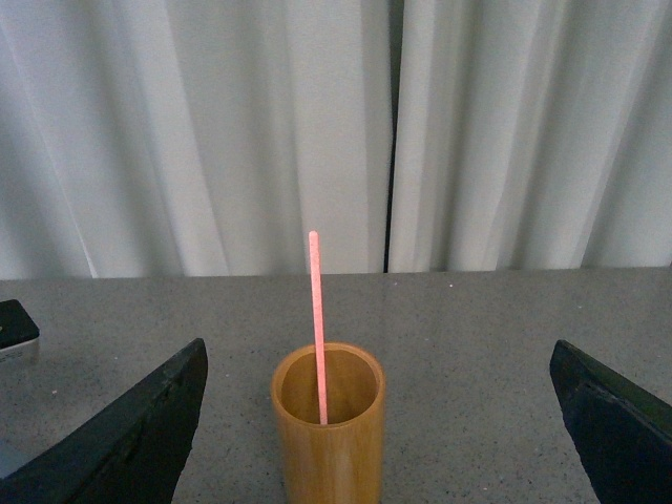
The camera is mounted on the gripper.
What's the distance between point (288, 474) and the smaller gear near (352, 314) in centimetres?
This image doesn't seem to have a smaller gear in it.
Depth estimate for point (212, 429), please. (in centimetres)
~40.9 centimeters
